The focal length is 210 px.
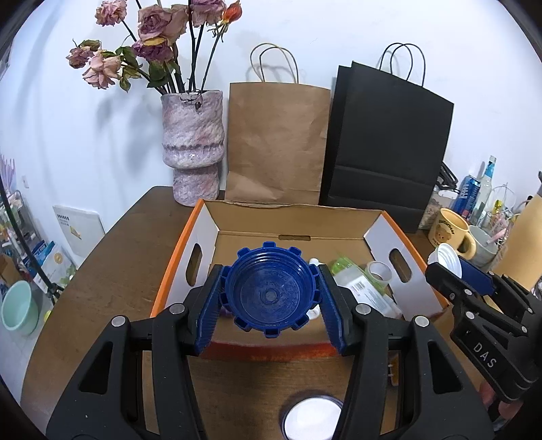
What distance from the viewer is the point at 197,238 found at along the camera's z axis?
0.897 feet

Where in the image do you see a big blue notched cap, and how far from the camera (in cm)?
(269, 289), 11.4 cm

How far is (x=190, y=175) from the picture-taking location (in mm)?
392

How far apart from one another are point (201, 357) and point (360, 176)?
38.6 centimetres

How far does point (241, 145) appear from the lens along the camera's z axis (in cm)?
41.3

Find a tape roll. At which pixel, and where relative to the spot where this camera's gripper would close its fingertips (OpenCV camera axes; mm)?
[379,271], offset (172, 54, 156)

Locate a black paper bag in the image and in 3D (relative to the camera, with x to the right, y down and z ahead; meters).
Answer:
[386,149], at (0.220, -0.123, 0.335)

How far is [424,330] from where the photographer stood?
0.178ft

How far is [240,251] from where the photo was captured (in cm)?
11.9

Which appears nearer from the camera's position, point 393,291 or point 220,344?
point 220,344

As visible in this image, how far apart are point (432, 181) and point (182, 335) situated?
1.637 ft

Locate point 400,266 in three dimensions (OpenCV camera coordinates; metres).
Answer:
(0.204, 0.082, 0.271)

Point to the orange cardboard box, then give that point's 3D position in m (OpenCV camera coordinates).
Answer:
(203, 233), at (-0.098, 0.028, 0.299)

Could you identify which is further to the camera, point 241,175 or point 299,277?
point 241,175

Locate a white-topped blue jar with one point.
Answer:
(312, 418)

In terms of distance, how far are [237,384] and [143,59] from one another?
1.892 feet

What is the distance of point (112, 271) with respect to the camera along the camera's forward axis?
9.99 inches

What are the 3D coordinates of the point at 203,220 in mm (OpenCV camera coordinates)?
(-100, 9, 306)

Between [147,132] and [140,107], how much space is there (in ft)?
0.246

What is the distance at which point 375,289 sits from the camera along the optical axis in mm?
201

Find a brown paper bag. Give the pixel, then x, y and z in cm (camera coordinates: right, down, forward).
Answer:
(276, 146), at (1.3, -13.4, 39.5)

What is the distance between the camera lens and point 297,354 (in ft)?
0.546

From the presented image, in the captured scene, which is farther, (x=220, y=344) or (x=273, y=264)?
(x=220, y=344)
